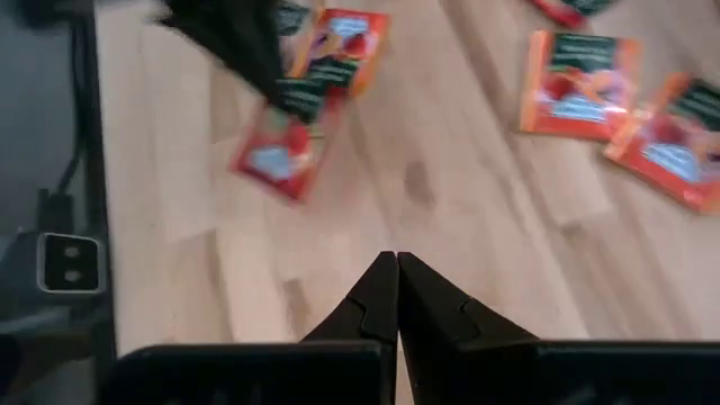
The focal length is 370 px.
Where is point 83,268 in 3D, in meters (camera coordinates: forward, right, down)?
(0.266, -0.208, 0.048)

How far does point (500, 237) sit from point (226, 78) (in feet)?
0.842

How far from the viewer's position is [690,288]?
0.676ft

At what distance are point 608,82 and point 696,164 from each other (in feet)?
0.239

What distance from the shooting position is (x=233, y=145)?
0.966 feet

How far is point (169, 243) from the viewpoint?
0.285 m

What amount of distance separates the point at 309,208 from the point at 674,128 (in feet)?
0.798

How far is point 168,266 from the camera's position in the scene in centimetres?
28.0

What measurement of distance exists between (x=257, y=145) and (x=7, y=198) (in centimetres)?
24.8

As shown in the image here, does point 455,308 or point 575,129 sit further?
point 575,129

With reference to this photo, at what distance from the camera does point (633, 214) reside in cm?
22.1

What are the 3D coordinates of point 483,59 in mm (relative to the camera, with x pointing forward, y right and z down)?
(268, 86, -106)

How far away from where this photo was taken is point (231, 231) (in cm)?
27.6

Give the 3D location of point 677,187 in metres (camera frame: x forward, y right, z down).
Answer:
(0.217, 0.187, -0.009)

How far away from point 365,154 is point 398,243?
0.230 ft

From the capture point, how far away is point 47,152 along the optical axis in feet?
1.089

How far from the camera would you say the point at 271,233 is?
10.57 inches

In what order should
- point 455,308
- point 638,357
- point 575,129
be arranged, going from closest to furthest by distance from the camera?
1. point 638,357
2. point 455,308
3. point 575,129

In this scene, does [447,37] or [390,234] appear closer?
[390,234]

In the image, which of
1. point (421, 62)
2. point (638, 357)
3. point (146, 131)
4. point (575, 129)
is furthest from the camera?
point (146, 131)

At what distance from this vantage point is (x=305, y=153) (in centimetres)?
27.9

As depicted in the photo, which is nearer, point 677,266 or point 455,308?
point 455,308

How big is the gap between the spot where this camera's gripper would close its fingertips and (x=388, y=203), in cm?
14.8

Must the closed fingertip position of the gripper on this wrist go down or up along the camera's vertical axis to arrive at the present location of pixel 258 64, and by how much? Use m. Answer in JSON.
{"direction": "up", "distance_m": 0.098}

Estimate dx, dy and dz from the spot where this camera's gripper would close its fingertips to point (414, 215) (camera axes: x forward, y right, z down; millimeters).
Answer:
(141, 22, -10)

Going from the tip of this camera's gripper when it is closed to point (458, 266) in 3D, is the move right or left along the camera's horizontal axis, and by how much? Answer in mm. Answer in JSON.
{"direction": "right", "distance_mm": 49}

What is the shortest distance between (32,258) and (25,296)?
0.97 inches
